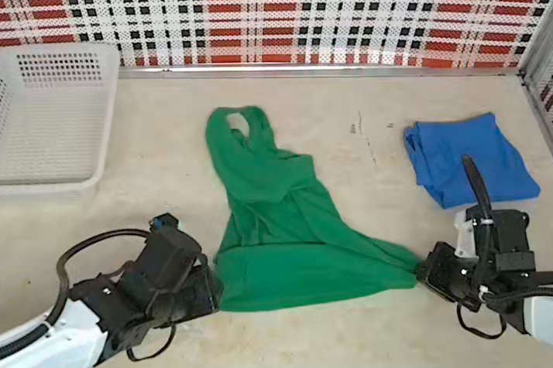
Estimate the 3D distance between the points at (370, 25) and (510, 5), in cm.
27.9
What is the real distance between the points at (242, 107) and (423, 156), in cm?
36.4
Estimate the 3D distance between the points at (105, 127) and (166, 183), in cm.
15.4
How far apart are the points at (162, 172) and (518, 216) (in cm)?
61.2
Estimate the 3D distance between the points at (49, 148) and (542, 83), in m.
1.05
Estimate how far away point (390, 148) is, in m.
1.11
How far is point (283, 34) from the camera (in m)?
1.24
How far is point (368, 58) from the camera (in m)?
1.28
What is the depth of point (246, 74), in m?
1.28
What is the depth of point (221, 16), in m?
1.19
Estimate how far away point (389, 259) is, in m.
0.93
